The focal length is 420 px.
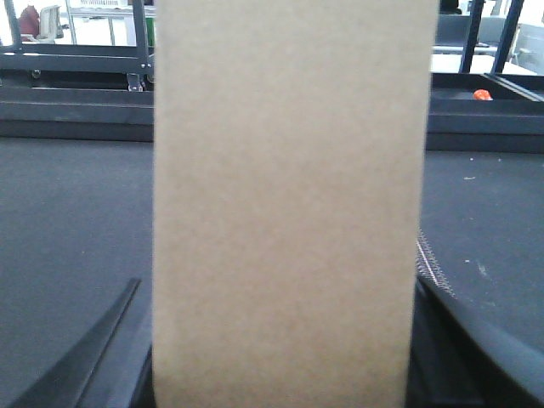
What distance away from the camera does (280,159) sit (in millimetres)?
75

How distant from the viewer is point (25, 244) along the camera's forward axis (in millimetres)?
580

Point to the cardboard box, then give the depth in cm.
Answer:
(289, 170), 7.6 cm

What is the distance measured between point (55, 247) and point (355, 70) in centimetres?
59.4

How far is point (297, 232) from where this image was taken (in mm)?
78

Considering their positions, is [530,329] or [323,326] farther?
[530,329]

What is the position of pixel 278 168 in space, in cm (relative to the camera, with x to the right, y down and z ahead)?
(0.1, -0.4, 7.5)

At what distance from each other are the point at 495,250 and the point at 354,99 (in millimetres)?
617

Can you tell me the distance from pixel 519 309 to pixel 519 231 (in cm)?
19.4

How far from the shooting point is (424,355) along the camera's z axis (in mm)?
77

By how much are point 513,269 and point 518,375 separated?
580 millimetres

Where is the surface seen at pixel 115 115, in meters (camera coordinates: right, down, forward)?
(-0.351, -0.166, 0.940)

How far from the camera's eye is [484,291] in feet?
1.716

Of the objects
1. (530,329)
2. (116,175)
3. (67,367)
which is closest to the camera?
(67,367)

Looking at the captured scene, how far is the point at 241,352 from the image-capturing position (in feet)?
0.272

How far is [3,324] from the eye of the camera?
1.456 feet

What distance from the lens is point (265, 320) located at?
0.270 feet

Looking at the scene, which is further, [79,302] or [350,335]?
[79,302]
